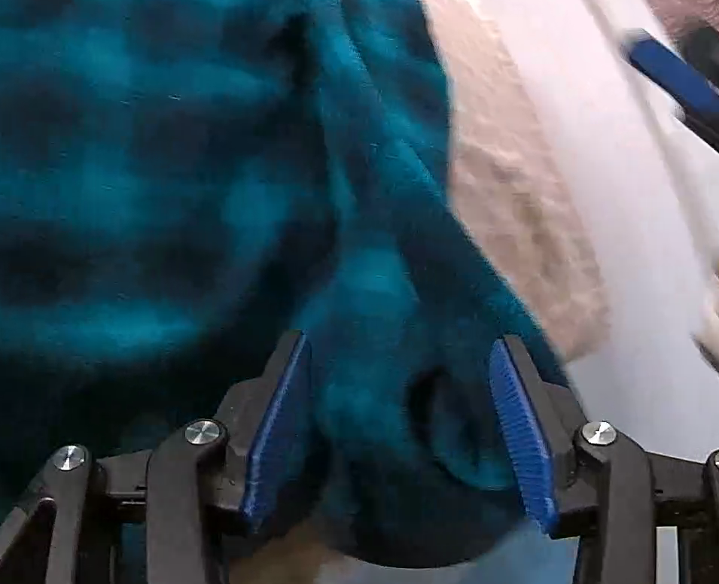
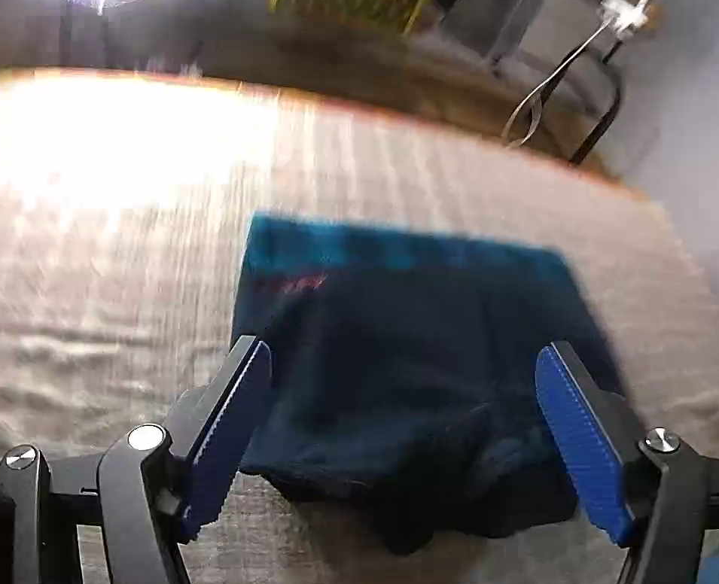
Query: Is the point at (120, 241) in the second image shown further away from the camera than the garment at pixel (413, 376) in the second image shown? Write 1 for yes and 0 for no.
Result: 1
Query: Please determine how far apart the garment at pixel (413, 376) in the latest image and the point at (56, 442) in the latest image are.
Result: 10.0 in
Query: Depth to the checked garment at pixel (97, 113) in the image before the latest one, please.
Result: 5.4 in
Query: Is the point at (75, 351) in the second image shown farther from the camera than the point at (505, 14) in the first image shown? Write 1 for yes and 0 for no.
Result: 0
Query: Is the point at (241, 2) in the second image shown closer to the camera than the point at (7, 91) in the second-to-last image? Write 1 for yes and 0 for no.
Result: 0
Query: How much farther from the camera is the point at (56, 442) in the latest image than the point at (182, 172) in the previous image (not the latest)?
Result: 4.0 in
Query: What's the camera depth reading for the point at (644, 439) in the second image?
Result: 2.9 in
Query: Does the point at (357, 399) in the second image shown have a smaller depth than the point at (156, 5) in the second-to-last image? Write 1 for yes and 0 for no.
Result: 0
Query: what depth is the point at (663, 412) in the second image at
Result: 17.9 in
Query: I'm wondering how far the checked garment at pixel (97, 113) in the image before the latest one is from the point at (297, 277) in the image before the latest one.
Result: 3.9 in
